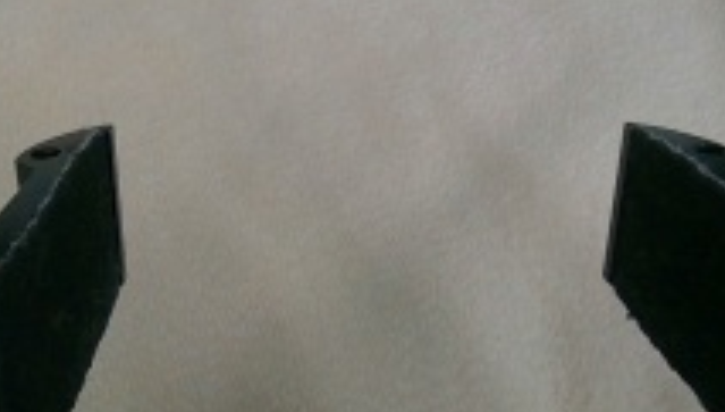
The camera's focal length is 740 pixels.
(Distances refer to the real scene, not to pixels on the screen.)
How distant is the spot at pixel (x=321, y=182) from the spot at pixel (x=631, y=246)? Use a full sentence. A string stretched from the spot at pixel (x=631, y=246) to the spot at pixel (x=321, y=182) would measure 3.7 inches.
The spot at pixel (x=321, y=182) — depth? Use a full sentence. From the viewpoint of this photo, the spot at pixel (x=321, y=182) is 7.2 inches away.
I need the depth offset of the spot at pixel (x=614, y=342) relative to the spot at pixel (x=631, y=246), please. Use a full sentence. How much farther the spot at pixel (x=614, y=342) is than the spot at pixel (x=631, y=246) from the camera: 2.8 inches.
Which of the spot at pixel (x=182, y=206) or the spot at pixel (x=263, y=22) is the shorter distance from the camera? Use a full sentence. Of the spot at pixel (x=182, y=206) and the spot at pixel (x=263, y=22), nearest the camera position is the spot at pixel (x=182, y=206).
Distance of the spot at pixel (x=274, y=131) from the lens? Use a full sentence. From where the picture was taken, the spot at pixel (x=274, y=131) is about 7.4 inches away.
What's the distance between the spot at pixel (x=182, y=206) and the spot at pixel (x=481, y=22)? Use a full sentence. A straight line from the spot at pixel (x=182, y=206) to the spot at pixel (x=481, y=22) would be 4.0 inches long.
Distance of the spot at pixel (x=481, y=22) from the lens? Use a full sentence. The range from the camera to the spot at pixel (x=481, y=22) is 8.4 inches.
